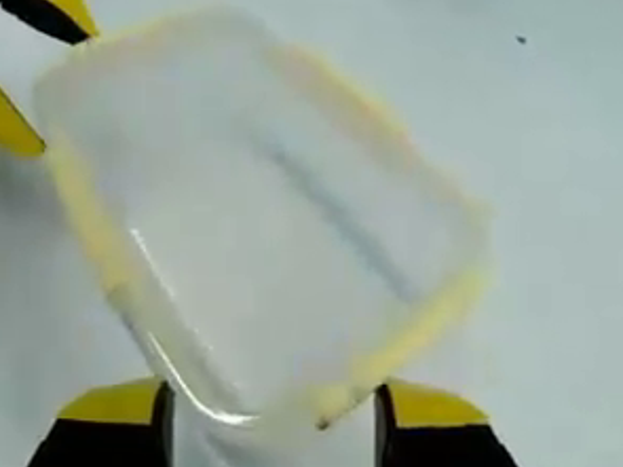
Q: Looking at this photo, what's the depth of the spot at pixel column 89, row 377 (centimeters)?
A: I'd estimate 16.2cm.
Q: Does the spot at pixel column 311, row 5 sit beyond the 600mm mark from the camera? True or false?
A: False.
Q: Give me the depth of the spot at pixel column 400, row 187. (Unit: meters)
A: That's 0.236m.
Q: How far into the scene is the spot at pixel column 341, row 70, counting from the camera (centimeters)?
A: Somewhere near 28.6cm.
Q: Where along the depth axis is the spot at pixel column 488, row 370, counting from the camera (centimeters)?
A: Roughly 18.5cm.
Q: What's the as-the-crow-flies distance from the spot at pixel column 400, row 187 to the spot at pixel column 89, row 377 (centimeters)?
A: They're about 17.7cm apart.
